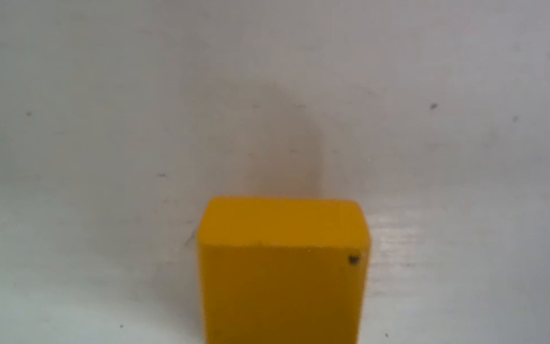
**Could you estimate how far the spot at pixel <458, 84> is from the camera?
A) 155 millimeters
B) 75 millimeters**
B) 75 millimeters

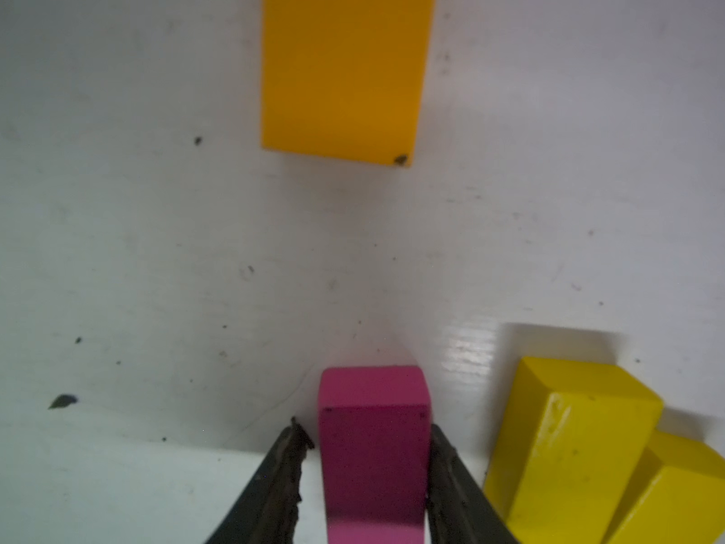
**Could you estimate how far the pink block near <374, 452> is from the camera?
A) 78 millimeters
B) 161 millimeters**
A) 78 millimeters

